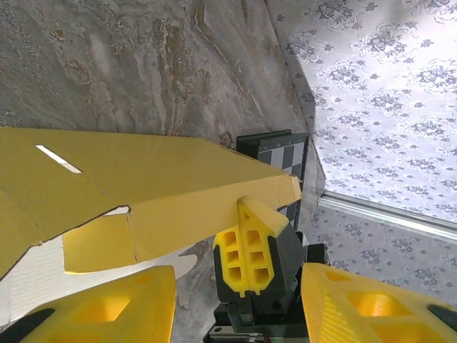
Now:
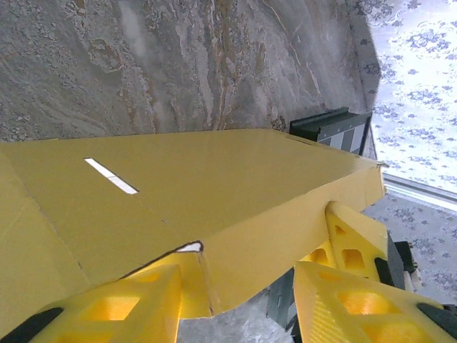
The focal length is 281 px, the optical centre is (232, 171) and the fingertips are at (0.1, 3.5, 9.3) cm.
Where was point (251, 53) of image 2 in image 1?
[198, 78]
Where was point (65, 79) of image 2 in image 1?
[45, 87]
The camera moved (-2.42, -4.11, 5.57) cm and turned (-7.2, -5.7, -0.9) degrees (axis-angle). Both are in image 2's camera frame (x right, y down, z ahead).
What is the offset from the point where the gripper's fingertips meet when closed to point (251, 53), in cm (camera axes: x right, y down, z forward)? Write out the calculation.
Match in image 1: (198, 78)
Lens distortion: small
Without the rotation = (198, 78) rotated by (7.2, 5.7, 0.9) degrees = (227, 37)
Parallax in x = 227 − 251 = -24 px
Pixels from centre = 227 − 232 = -5 px
Depth = (focal length × move right − pixels from centre × move ahead) ÷ parallax = (281 × (-2.42) − (-5) × 5.57) ÷ (-24) = (-680.02 − (-27.85)) ÷ (-24) = -652.17 ÷ (-24) = 27.2 cm
Right of the camera = (x − centre x) × depth ÷ focal length = (251 − 232) × 27.2 ÷ 281 = 1.8 cm
Down from the camera = (y − centre y) × depth ÷ focal length = (53 − 171) × 27.2 ÷ 281 = -11.4 cm
Offset = (right, down, depth) − fingertips = (1.8, -11.4, 27.2) − (0.1, 3.5, 9.3) = (1.7, -14.9, 17.9) cm
If I closed now, would that point be between the fingertips? no
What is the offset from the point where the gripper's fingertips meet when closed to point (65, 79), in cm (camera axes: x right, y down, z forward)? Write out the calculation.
Match in image 1: (45, 87)
Lens distortion: small
Without the rotation = (45, 87) rotated by (7.2, 5.7, 0.9) degrees = (77, 50)
Parallax in y = 50 − 79 = -29 px
Pixels from centre = 50 − 171 = -121 px
Depth = (focal length × move down − pixels from centre × move ahead) ÷ parallax = (281 × (-4.11) − (-121) × 5.57) ÷ (-29) = (-1154.91 − (-673.97)) ÷ (-29) = -480.94 ÷ (-29) = 16.6 cm
Right of the camera ≈ -10.0 cm
Down from the camera ≈ -5.6 cm
Offset = (right, down, depth) − fingertips = (-10.0, -5.6, 16.6) − (0.1, 3.5, 9.3) = (-10.1, -9.1, 7.3) cm
If I closed now, would that point be between the fingertips? no
